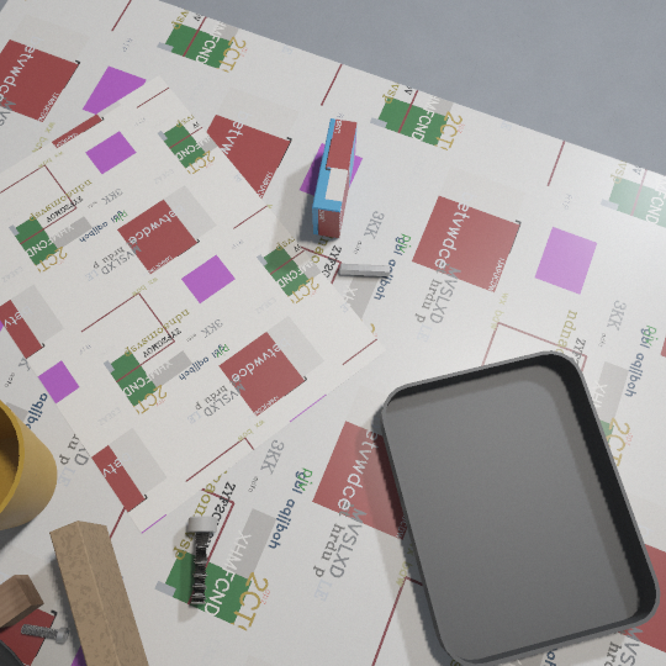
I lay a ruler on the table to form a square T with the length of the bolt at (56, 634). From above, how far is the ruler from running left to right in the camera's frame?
82°
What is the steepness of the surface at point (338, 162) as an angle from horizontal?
0°
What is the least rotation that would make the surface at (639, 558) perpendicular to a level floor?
2°
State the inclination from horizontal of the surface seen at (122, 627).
90°
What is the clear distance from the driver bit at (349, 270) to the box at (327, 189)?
0.022 meters
